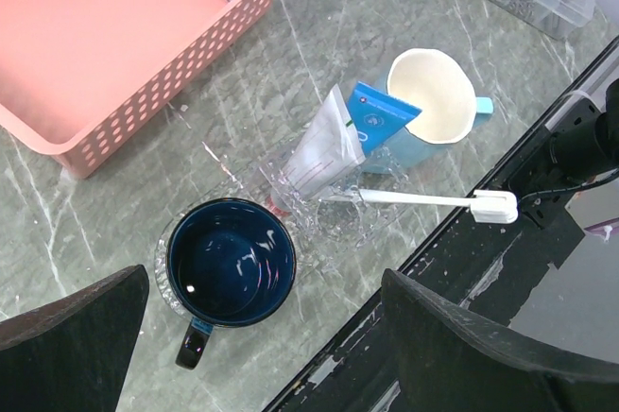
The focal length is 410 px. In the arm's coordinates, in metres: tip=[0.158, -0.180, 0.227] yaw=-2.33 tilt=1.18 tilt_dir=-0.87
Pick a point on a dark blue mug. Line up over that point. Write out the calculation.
Dark blue mug: at (232, 265)
Spot straight below the gripper: (206, 313)
Error right in the image ≈ 0.019 m
Error up in the image ≈ 0.042 m
Image right, in the arm's axes = (cos(yaw), sin(yaw)) = (cos(-2.33), sin(-2.33)) = (-0.688, -0.725)
Image up, in the arm's axes = (-sin(yaw), cos(yaw)) = (0.725, -0.688)
Move = error right · image right + error up · image up = 0.019 · (-0.688, -0.725) + 0.042 · (0.725, -0.688) = (0.017, -0.043) m
New position = tip + move = (0.158, -0.180) + (0.017, -0.043) = (0.175, -0.223) m
Length of the move = √(0.017² + (-0.043)²) = 0.046 m
Lined up already (within 0.02 m)? 0.046 ≥ 0.02, so no
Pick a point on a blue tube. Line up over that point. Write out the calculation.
Blue tube: at (382, 113)
Spot straight below the gripper: (206, 313)
Error right in the image ≈ 0.095 m
Error up in the image ≈ 0.124 m
Image right, in the arm's axes = (cos(yaw), sin(yaw)) = (cos(-2.33), sin(-2.33)) = (-0.688, -0.725)
Image up, in the arm's axes = (-sin(yaw), cos(yaw)) = (0.725, -0.688)
Move = error right · image right + error up · image up = 0.095 · (-0.688, -0.725) + 0.124 · (0.725, -0.688) = (0.025, -0.154) m
New position = tip + move = (0.158, -0.180) + (0.025, -0.154) = (0.183, -0.334) m
Length of the move = √(0.025² + (-0.154)²) = 0.156 m
Lined up already (within 0.02 m)? 0.156 ≥ 0.02, so no
